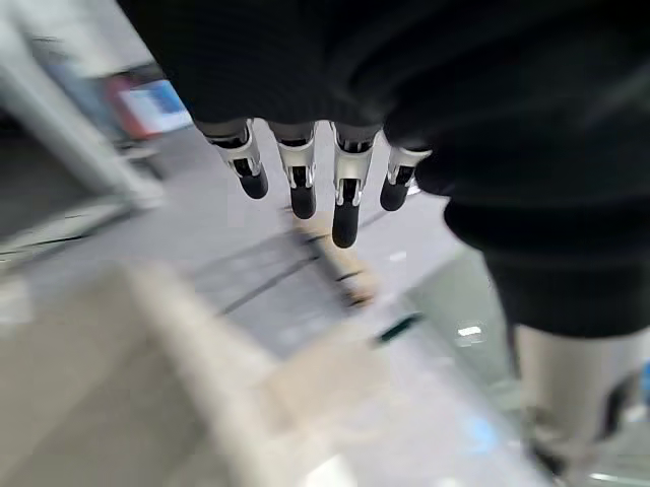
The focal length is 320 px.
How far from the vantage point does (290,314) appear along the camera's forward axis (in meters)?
0.70

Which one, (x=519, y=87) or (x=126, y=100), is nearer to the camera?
(x=519, y=87)

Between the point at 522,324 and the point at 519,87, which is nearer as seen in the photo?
the point at 519,87

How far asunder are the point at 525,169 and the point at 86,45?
1.28m

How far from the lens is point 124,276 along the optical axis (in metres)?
0.23

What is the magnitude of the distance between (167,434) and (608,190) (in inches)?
8.84

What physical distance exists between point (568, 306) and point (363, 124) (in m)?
0.09

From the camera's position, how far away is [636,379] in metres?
0.12

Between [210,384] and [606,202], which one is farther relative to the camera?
[210,384]

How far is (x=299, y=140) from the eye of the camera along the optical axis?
0.403ft

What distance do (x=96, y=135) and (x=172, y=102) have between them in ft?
0.62

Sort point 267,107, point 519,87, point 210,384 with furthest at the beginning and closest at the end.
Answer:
point 210,384, point 267,107, point 519,87

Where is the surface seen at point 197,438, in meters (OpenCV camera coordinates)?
(-0.077, 0.101, 0.184)

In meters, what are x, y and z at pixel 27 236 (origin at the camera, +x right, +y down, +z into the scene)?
(-0.741, -0.068, 0.772)

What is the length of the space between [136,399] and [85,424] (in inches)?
1.19

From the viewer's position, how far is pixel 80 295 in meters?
0.22

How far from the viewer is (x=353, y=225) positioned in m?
0.17

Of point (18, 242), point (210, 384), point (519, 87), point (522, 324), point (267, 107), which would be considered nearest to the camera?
point (519, 87)

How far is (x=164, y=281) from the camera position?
0.23 meters

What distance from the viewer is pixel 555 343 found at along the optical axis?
0.12m

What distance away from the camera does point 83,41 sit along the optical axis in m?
0.89

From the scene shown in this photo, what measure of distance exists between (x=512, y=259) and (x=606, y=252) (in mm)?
21

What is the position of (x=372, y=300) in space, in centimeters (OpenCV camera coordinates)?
(9.2, 8.3, 71.3)
